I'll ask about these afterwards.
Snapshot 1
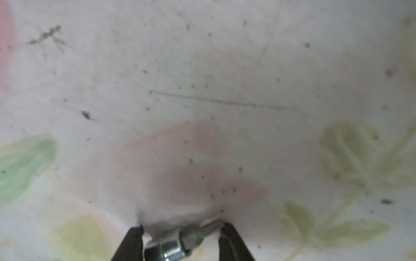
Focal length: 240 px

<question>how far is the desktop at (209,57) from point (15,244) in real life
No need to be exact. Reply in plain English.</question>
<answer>The distance is about 127 mm.</answer>
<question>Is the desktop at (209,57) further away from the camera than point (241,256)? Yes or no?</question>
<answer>no</answer>
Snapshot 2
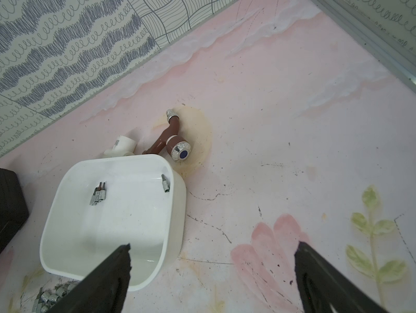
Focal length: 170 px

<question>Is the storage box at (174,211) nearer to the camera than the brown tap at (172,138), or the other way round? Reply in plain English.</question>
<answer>The storage box is nearer the lens.</answer>
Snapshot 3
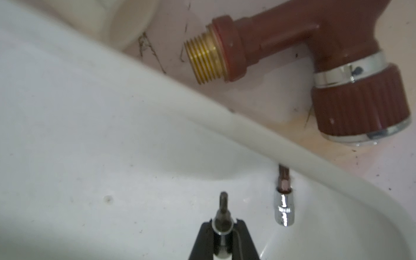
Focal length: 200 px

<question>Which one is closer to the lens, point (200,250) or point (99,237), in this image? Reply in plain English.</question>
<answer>Point (200,250) is closer to the camera.</answer>
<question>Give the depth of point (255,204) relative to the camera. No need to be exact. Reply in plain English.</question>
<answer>Maybe 127 mm.</answer>
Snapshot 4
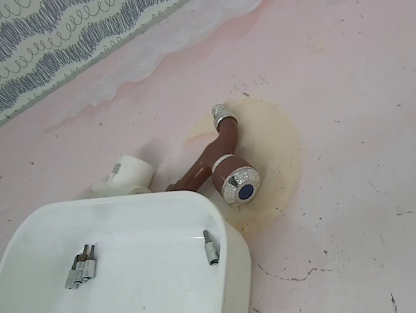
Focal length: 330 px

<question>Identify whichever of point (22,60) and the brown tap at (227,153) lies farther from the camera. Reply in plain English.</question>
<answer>Farther: point (22,60)</answer>
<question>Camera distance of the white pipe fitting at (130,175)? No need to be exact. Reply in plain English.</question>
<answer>About 371 mm from the camera.</answer>
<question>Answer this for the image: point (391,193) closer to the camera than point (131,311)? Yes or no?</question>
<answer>yes</answer>
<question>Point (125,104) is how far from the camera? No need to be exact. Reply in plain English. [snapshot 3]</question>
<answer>It's roughly 106 mm from the lens.</answer>
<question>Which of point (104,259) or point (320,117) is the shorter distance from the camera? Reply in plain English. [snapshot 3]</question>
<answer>I'd say point (320,117).</answer>
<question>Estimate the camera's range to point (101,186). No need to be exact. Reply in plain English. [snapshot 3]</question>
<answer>Around 119 mm.</answer>
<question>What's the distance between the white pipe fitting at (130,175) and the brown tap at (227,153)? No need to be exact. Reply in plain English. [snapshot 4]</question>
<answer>Straight line: 106 mm.</answer>
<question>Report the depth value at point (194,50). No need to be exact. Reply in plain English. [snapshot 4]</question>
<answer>Roughly 450 mm.</answer>
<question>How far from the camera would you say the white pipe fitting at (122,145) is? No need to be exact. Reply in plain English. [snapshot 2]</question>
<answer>346 mm from the camera.</answer>
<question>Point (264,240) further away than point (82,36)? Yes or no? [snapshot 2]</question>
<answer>no</answer>
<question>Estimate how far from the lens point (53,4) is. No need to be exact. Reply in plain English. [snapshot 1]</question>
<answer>About 52 mm from the camera.</answer>
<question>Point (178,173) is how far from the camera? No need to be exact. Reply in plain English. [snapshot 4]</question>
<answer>It's 379 mm away.</answer>
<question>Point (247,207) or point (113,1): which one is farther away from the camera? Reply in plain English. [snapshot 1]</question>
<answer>Point (247,207), I'd say.</answer>
